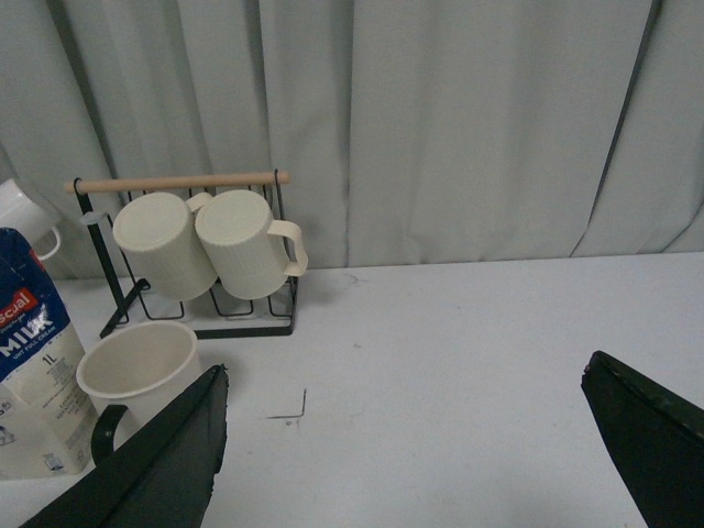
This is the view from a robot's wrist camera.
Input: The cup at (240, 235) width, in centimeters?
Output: 8.3
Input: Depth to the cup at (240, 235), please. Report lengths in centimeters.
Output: 41.5
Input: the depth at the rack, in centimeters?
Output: 53.1
